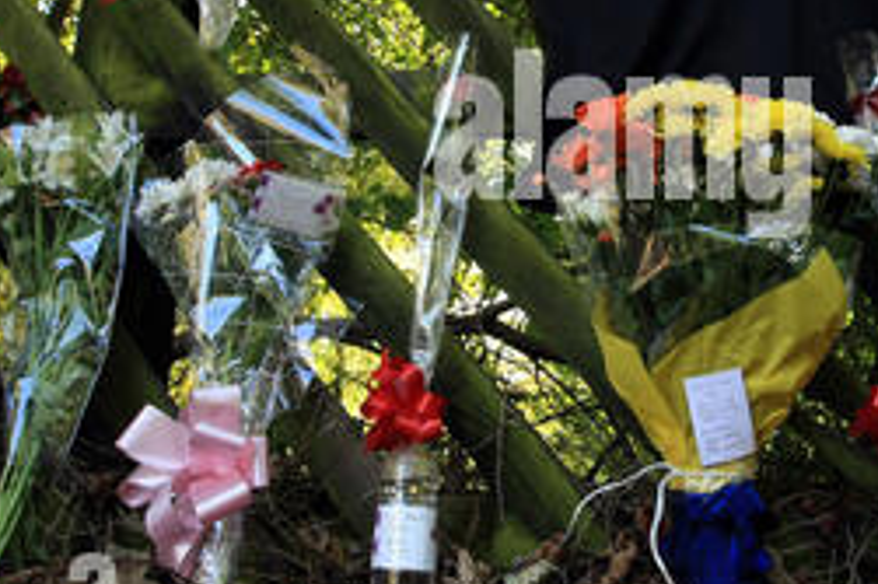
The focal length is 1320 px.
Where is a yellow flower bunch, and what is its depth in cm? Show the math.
Location: (736, 117)
Edges: (627, 103), (865, 155)
Apparent span = √((865 - 627)² + (155 - 103)²) = 244 px
True span ≈ 24.2 cm
Distance = focal length × true span / apparent span = 1320 × 24.2 / 244 = 130.9 cm
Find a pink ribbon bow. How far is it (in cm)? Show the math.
Location: (190, 473)
Edges: (159, 564), (218, 389)
Apparent span = √((218 - 159)² + (564 - 389)²) = 185 px
True span ≈ 18.7 cm
Distance = focal length × true span / apparent span = 1320 × 18.7 / 185 = 133.4 cm
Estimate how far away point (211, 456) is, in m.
1.343
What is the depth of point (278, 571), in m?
1.480
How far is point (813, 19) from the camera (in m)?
1.632
